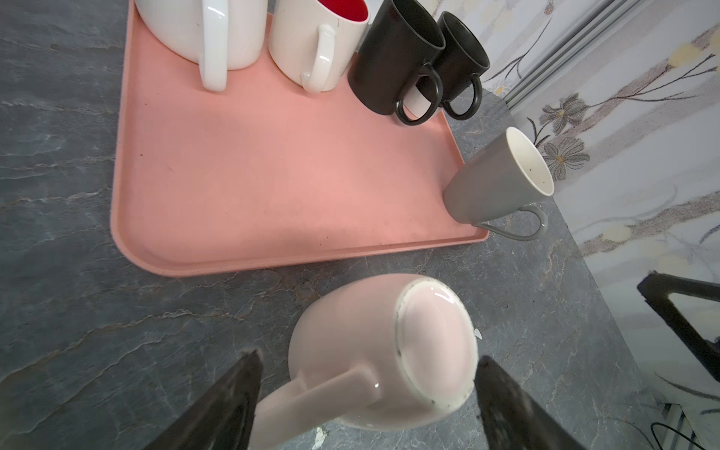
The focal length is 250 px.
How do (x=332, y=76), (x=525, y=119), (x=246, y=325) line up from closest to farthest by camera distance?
(x=246, y=325) < (x=332, y=76) < (x=525, y=119)

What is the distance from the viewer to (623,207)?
1.798 ft

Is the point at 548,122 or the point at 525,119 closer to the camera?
the point at 548,122

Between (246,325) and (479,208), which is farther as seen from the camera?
(479,208)

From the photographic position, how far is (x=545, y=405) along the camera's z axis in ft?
0.945

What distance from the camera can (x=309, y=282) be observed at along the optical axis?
0.199 meters

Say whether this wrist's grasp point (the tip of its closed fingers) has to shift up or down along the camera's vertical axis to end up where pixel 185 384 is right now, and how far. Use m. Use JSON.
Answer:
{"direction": "down", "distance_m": 0.033}

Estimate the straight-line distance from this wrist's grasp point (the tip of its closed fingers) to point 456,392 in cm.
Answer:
4.5

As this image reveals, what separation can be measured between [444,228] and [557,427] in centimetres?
25.8

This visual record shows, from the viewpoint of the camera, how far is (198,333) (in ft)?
0.494

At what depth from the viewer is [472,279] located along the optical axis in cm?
30.9

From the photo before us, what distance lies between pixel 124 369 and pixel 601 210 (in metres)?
0.808

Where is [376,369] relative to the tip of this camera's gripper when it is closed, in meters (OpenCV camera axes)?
(0.004, 0.005, 0.007)

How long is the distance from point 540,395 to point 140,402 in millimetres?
369

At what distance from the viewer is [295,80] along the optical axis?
0.262 metres

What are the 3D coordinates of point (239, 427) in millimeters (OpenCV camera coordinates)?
(-42, 62, 81)

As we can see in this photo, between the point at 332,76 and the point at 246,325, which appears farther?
the point at 332,76

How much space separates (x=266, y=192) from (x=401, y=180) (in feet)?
0.529

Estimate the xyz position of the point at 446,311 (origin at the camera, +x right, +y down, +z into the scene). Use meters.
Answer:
(0.038, 0.041, 0.122)

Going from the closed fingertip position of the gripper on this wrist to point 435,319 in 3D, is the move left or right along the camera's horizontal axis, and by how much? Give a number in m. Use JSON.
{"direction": "right", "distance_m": 0.032}

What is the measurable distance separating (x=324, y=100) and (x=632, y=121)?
0.672 metres

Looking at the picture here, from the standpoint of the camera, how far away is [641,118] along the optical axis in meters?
0.527

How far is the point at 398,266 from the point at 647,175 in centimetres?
62.3

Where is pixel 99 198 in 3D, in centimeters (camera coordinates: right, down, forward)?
(-16.2, -1.3, 15.1)

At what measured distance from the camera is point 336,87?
0.307m

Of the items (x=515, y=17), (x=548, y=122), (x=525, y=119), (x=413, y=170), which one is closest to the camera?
(x=413, y=170)

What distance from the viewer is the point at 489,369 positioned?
0.273ft
